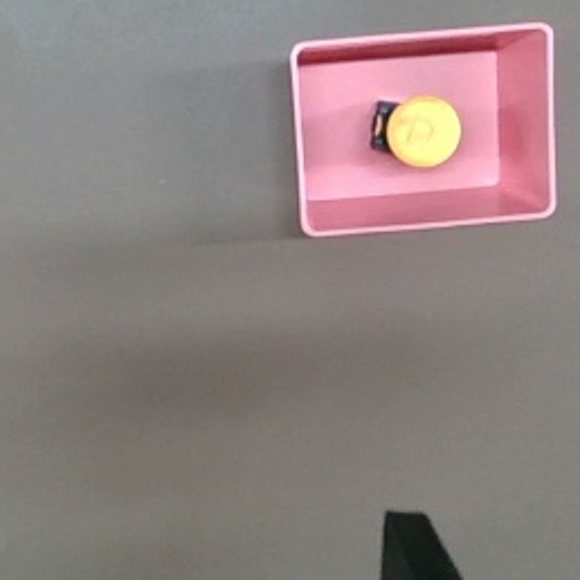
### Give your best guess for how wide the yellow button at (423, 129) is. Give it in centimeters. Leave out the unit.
3.9

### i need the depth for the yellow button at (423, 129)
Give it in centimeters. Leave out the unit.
46.9

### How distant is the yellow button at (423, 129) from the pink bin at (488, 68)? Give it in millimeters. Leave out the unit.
107

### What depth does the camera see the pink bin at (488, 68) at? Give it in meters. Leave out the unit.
0.544

